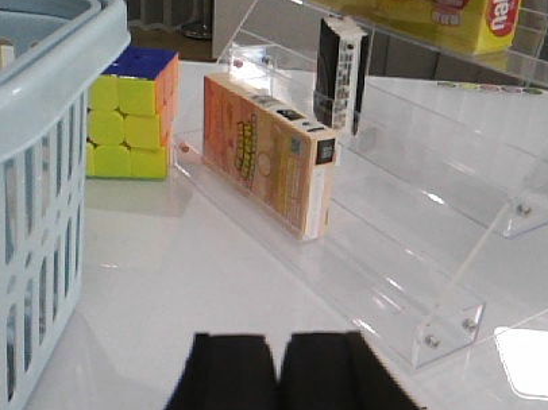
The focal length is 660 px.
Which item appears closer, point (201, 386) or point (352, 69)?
point (201, 386)

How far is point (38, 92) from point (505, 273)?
1.210ft

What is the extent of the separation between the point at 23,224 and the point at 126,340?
133 millimetres

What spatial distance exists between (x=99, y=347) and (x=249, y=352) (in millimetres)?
295

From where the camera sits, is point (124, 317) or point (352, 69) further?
point (352, 69)

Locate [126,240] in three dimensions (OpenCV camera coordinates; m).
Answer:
(-0.107, 0.026, 0.482)

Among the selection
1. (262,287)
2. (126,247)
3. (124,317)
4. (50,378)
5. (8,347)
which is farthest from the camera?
(126,247)

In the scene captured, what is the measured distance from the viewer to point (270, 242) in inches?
19.32

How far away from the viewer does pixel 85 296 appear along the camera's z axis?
0.420m

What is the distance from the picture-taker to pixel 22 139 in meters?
0.206

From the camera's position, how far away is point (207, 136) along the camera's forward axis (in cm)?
57.4

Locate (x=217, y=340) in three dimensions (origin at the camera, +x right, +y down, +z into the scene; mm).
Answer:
(-9, 22, 109)

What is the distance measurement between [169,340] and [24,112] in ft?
0.693

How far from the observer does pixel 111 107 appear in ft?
1.750

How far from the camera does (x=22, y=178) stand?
0.258m

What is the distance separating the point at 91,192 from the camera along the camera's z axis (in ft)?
1.782

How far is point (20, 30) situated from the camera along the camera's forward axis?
1.174 ft

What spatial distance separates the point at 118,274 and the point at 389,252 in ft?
0.643

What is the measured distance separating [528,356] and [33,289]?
0.283 meters

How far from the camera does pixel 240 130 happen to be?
52.4 centimetres

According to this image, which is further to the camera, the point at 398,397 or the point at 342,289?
the point at 342,289

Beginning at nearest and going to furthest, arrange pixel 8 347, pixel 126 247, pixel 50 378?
1. pixel 8 347
2. pixel 50 378
3. pixel 126 247

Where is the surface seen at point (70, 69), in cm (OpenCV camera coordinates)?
(-7.6, -5.0, 24.7)
